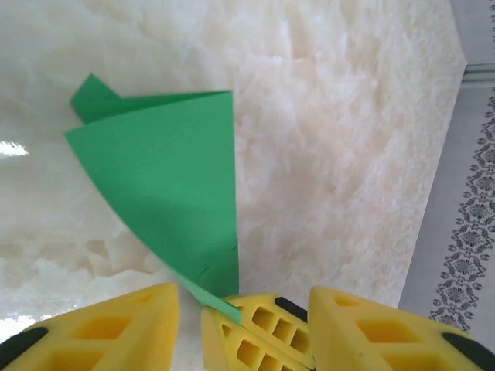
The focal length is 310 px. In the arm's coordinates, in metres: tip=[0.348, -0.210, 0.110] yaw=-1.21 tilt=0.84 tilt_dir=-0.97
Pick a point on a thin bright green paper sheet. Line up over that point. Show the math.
Thin bright green paper sheet: pixel (155, 154)
Spot straight below the gripper: (108, 218)
Offset right in the image ≈ 0.025 m
Offset up in the image ≈ 0.031 m
Image right, in the arm's axes = (cos(yaw), sin(yaw)) = (cos(-1.21), sin(-1.21)) = (0.353, -0.936)
Image up, in the arm's axes = (-sin(yaw), cos(yaw)) = (0.936, 0.353)
Move = offset right × image right + offset up × image up = 0.025 × (0.353, -0.936) + 0.031 × (0.936, 0.353) = (0.038, -0.012) m
Target = tip + move = (0.348, -0.210) + (0.038, -0.012) = (0.386, -0.222) m
Distance to move = √(0.038² + (-0.012)²) = 0.040 m
Lined up before the move (within 0.02 m)? 0.040 ≥ 0.02, so no
